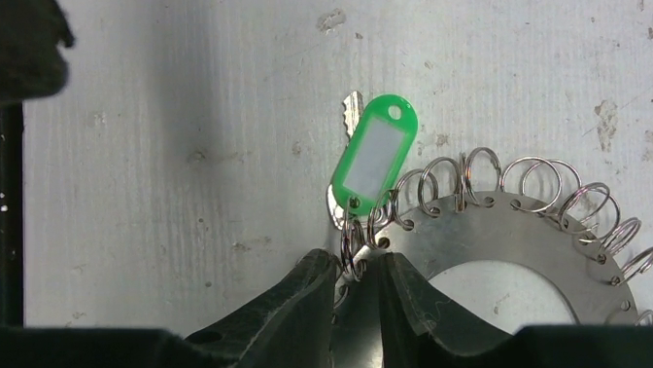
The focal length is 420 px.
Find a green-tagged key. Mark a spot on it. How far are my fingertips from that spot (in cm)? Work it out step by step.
Where the fingertips would meet: at (354, 261), depth ≈ 14.9 cm
Green-tagged key: at (367, 170), depth ≈ 16.3 cm
Ahead = object depth - fingertip depth = 16.3 - 14.9 = 1.4 cm
Right of the fingertips ≈ 0.5 cm
Down from the fingertips ≈ -3.3 cm
Total distance = sqrt(ahead^2 + right^2 + down^2) = sqrt(1.4^2 + 0.5^2 + (-3.3)^2) = 3.6 cm
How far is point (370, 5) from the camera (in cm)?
16.5
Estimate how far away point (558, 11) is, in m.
0.177
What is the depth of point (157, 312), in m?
0.151
